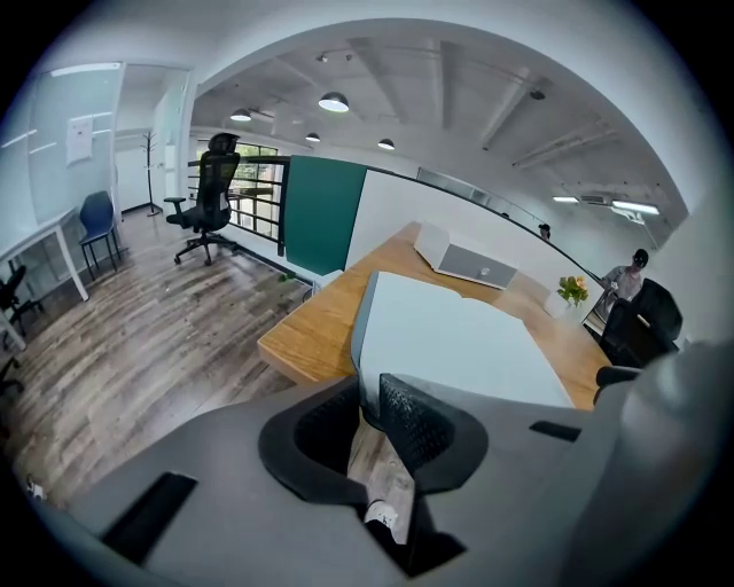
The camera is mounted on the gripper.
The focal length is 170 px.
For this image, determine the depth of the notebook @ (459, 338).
roughly 0.17 metres

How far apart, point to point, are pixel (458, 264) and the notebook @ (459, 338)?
roughly 0.22 metres

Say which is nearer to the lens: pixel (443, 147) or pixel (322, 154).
pixel (443, 147)

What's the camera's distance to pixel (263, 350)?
roughly 0.13 metres

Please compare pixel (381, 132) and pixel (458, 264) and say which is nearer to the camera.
pixel (458, 264)

